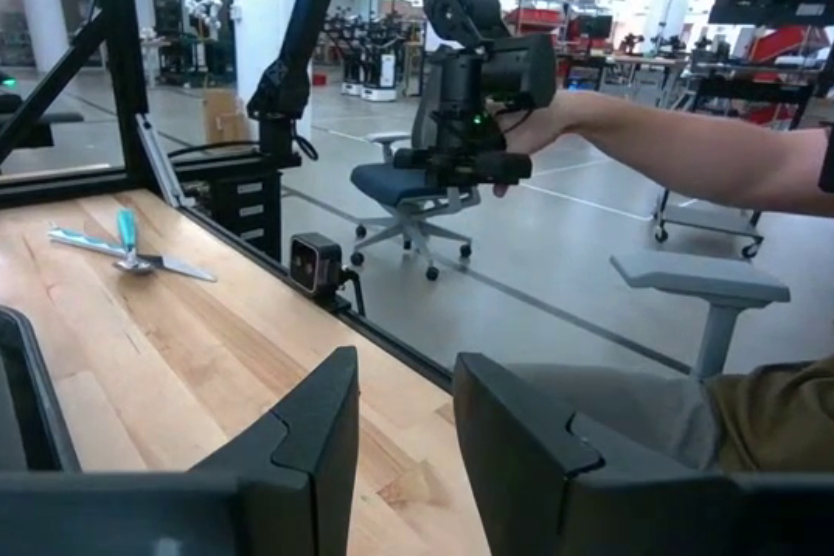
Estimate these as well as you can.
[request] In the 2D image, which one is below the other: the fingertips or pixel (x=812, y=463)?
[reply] pixel (x=812, y=463)
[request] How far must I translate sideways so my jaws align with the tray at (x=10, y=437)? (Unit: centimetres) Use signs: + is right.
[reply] -22
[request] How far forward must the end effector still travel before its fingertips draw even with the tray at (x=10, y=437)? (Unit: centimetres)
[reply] 16
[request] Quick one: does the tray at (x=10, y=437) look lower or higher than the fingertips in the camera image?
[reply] lower
